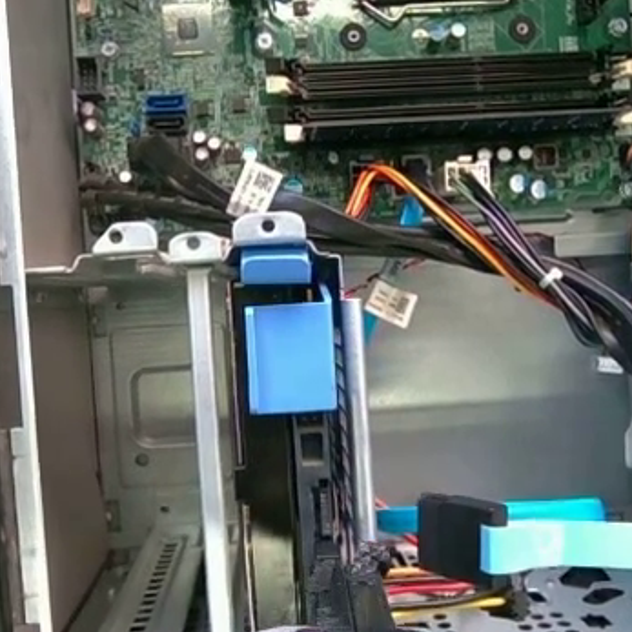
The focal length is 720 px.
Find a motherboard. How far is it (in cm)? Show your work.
Pixel: (312, 20)
Opposite edges: (73, 40), (631, 40)
Span in the image = 631 − 73 = 558 px
True span ≈ 24.5 cm
Distance = focal length × true span ÷ span in the image = 720 × 24.5 ÷ 558 = 31.6 cm
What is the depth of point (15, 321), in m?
0.160
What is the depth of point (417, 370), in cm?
33.5
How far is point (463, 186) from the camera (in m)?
0.287
